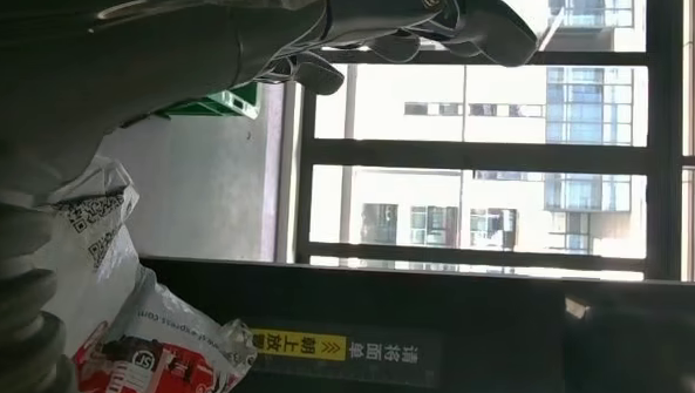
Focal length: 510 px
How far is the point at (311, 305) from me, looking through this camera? about 47.0 centimeters
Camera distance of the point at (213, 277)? about 49.7 centimeters
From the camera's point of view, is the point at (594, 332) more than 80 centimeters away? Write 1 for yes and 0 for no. 0
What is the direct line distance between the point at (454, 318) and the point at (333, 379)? about 12.1 centimeters
